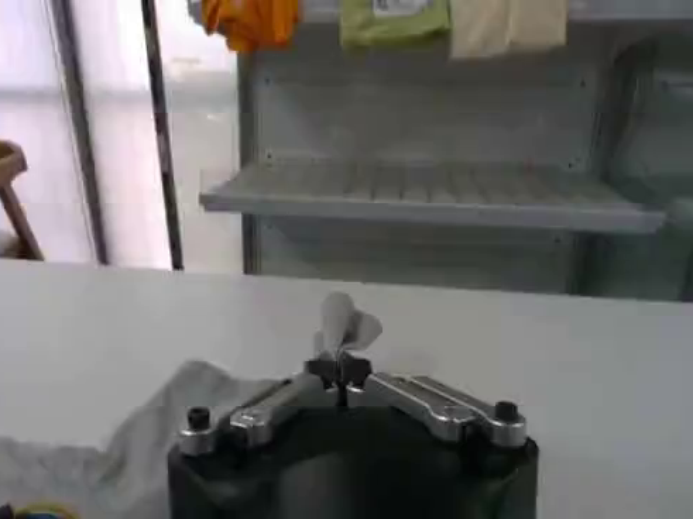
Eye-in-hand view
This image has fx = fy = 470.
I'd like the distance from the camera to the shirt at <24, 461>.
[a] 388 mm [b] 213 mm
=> [b]
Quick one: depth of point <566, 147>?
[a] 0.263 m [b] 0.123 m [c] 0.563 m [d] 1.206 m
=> [d]
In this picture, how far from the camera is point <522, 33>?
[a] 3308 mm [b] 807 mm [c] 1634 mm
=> [b]
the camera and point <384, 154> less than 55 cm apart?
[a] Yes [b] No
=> [b]
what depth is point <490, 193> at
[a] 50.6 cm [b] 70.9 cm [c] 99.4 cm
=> [c]
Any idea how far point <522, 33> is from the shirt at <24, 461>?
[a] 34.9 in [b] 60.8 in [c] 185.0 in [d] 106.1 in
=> [a]
